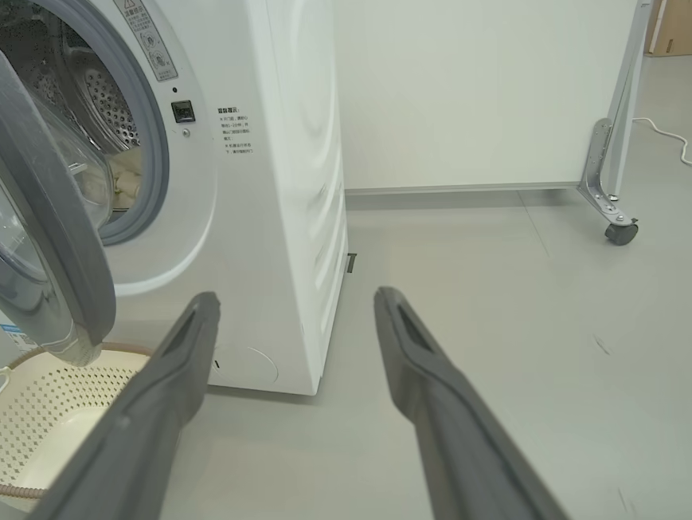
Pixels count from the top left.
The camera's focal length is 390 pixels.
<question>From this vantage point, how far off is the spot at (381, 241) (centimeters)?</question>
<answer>The camera is 104.3 cm from the spot at (381, 241).</answer>
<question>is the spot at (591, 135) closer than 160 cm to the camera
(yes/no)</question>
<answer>yes</answer>
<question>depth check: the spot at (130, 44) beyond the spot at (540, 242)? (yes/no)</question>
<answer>no</answer>
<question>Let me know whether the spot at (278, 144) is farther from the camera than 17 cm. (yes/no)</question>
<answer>yes</answer>
